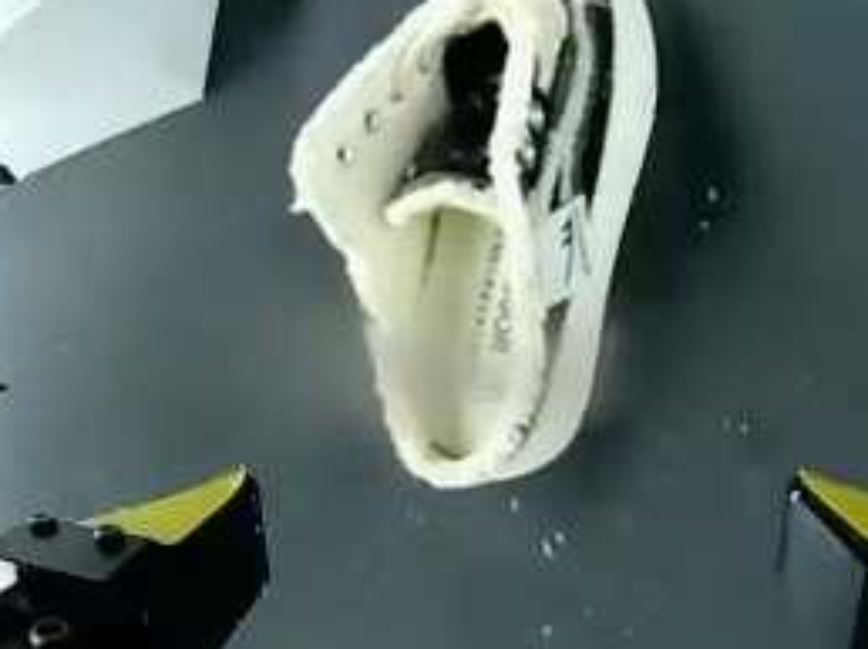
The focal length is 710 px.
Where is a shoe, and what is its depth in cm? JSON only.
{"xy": [486, 200], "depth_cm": 24.3}
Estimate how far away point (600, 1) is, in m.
0.287
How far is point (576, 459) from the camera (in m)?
0.286
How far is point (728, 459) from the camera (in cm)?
26.6
